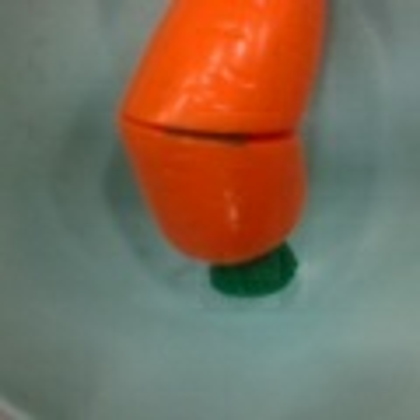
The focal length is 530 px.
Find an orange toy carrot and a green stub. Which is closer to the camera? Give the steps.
Orange toy carrot: at (211, 113), depth ≈ 9.1 cm
Green stub: at (271, 274), depth ≈ 11.8 cm
Compare the depths: 9.1 < 11.8
Answer: orange toy carrot
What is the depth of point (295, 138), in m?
0.102
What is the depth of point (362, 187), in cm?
13.3
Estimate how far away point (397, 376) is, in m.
0.115
